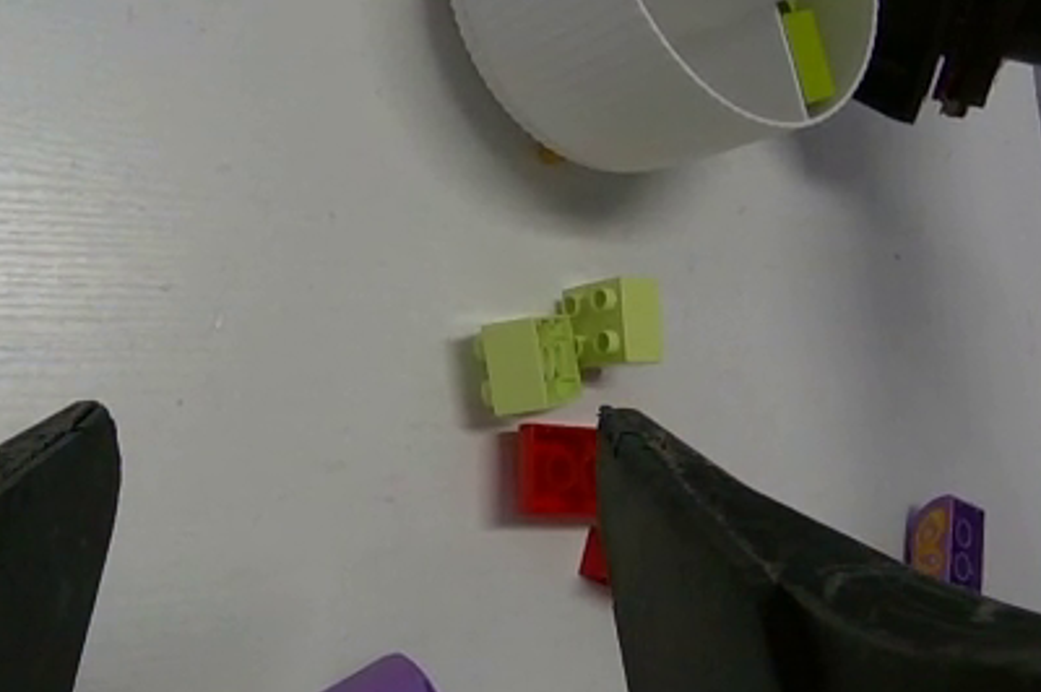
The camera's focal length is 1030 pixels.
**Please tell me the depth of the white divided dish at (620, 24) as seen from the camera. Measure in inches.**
12.1 in

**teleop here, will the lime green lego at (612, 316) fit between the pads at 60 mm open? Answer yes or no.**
Yes

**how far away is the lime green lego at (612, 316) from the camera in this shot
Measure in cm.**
37.5 cm

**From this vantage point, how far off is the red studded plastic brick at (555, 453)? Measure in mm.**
358 mm

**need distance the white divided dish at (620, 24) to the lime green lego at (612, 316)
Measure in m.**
0.111 m

